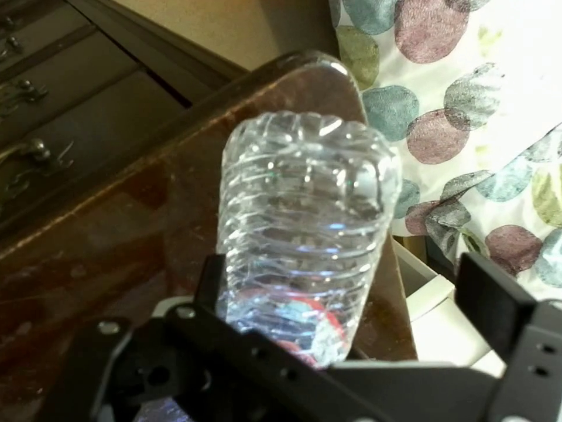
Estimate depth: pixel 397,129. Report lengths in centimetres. 85.6 centimetres
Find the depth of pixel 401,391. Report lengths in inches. 3.5 inches
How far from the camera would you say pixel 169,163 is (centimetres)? 16.5 centimetres
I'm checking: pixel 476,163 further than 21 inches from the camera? yes
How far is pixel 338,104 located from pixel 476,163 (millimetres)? 777 millimetres
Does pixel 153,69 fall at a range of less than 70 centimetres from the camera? yes
